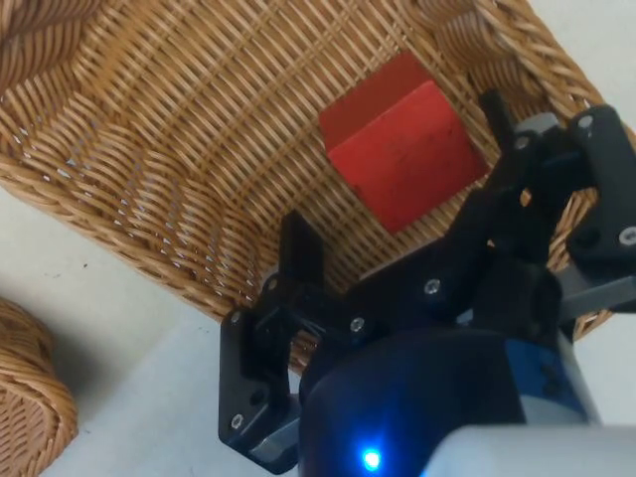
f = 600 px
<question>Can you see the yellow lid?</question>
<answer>No.</answer>
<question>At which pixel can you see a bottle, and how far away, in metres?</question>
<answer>Bottle not found.</answer>
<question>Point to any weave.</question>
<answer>x=150, y=128</answer>
